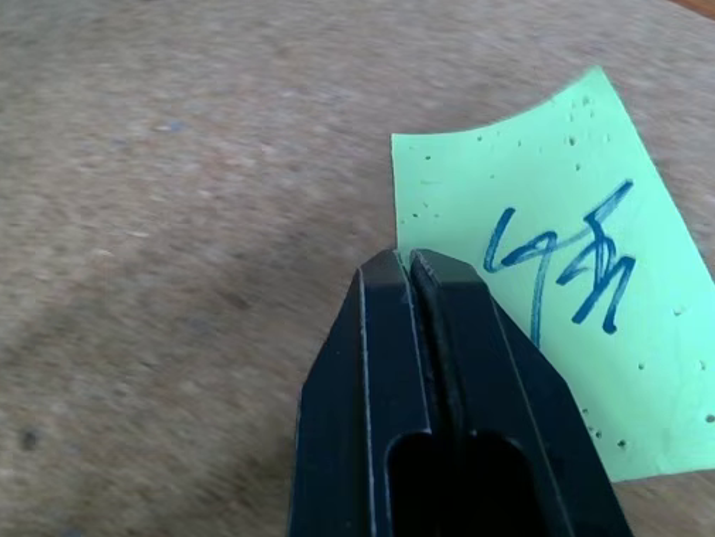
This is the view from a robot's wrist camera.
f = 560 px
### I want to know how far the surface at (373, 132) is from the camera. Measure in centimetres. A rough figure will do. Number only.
13

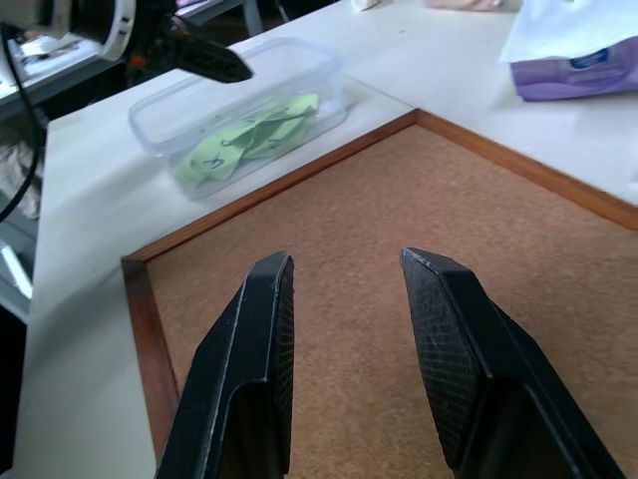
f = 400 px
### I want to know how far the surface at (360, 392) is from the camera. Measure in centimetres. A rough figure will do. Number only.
19

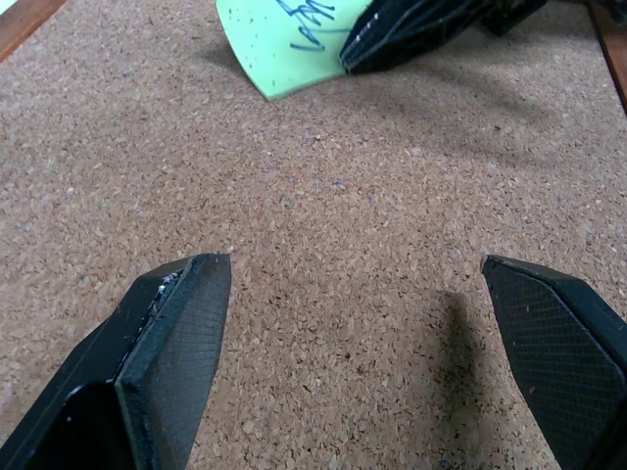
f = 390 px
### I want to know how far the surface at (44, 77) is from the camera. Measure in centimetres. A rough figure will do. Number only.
16

